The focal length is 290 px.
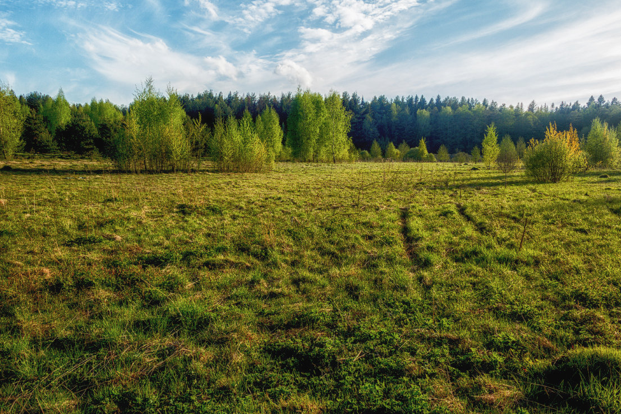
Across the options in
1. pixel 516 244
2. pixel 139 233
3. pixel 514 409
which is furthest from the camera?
pixel 139 233

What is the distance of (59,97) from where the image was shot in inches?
2272

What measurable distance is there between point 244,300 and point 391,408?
9.96 feet

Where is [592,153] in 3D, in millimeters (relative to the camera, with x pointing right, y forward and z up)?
(31337, 31049, 5938)

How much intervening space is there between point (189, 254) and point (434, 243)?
618 centimetres

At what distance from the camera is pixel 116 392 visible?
3137 mm

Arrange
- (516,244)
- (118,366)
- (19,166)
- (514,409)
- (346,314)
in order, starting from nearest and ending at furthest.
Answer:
(514,409)
(118,366)
(346,314)
(516,244)
(19,166)

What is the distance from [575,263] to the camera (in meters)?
5.87

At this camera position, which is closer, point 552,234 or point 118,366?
point 118,366

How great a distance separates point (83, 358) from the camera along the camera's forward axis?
370 centimetres

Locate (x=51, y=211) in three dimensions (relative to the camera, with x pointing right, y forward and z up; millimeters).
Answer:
(-9001, 10328, -149)

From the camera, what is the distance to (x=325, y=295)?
17.3 feet

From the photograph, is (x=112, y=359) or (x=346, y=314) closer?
(x=112, y=359)

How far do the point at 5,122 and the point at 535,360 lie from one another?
50.6 m

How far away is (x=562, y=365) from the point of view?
323 centimetres

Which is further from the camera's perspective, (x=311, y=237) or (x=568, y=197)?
(x=568, y=197)

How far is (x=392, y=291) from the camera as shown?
17.4 feet

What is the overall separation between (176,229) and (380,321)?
676 cm

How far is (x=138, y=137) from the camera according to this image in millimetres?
24361

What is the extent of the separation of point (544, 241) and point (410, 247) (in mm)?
3473

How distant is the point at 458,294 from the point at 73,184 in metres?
20.1

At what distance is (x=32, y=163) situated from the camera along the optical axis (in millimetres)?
29237

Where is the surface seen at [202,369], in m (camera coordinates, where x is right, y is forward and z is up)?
(-1.28, 3.49, -1.95)
